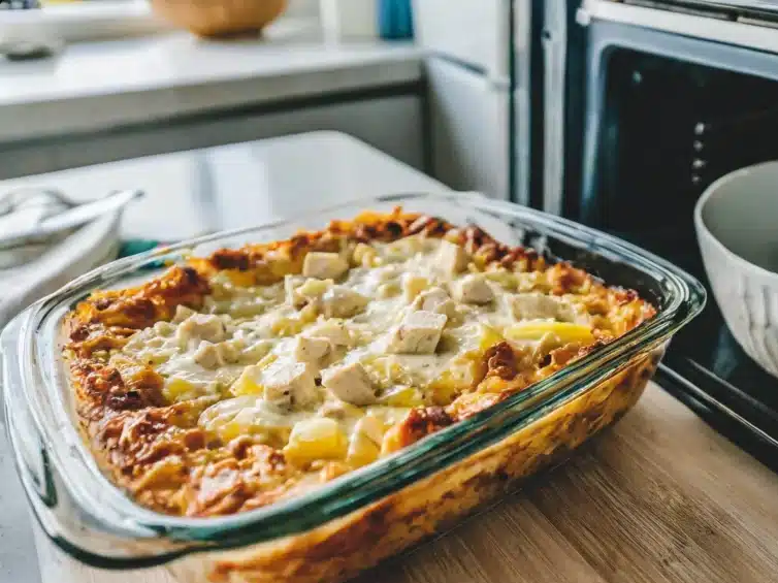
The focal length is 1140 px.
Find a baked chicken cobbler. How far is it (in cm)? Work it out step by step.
Location: (318, 353)
Endpoints: (77, 413), (635, 294)
Apparent size = √((635 − 77)² + (413 − 294)²) = 571 px
Real size ≈ 25.0 cm
Distance = focal length × real size / apparent size = 1140 × 25.0 / 571 = 49.9 cm
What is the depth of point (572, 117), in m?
0.628
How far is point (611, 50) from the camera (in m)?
0.588
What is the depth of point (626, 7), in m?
0.562
